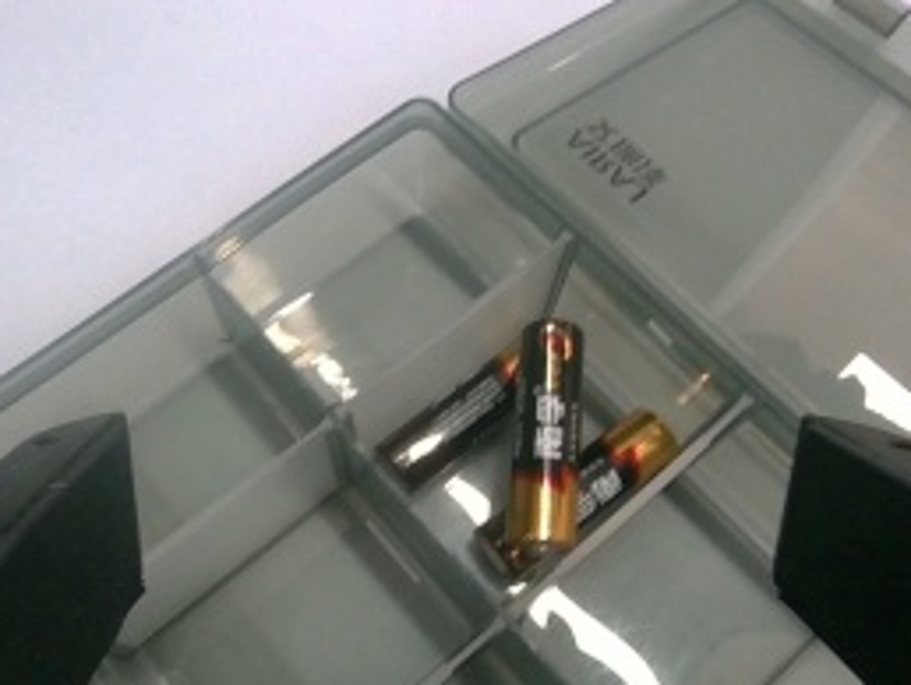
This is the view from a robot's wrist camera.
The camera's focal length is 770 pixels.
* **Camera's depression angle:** 64°
